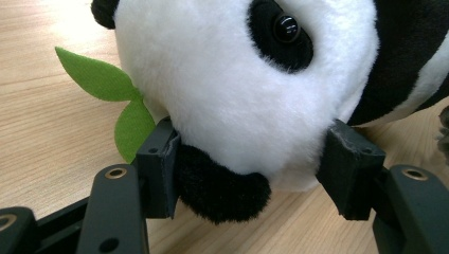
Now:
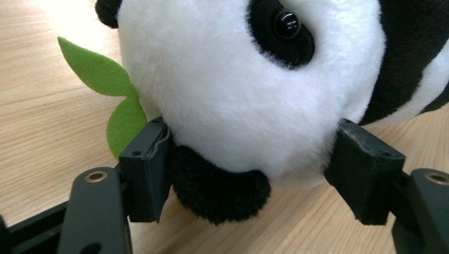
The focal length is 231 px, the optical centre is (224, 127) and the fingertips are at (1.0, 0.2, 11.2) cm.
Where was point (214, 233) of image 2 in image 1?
[211, 230]
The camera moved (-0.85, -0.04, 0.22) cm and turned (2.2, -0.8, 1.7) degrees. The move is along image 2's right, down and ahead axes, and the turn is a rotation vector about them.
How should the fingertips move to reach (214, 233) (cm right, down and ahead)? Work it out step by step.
Match in image 1: (211, 230)
Lens distortion: small
Corrected for the turn = (211, 230) rotated by (-2.2, 0.8, -1.7) degrees = (217, 241)
Disparity in y = 241 - 233 = 8 px, too small to triangulate
Depth by eye ≈ 11.9 cm
Right of the camera = (x - centre x) * depth / focal length = (214 - 224) * 11.9 / 231 = -0.5 cm
Down from the camera = (y - centre y) * depth / focal length = (233 - 127) * 11.9 / 231 = 5.5 cm
Offset = (right, down, depth) - fingertips = (-0.5, 5.5, 11.9) - (1.0, 0.2, 11.2) = (-1.5, 5.3, 0.7) cm
Between the fingers? no
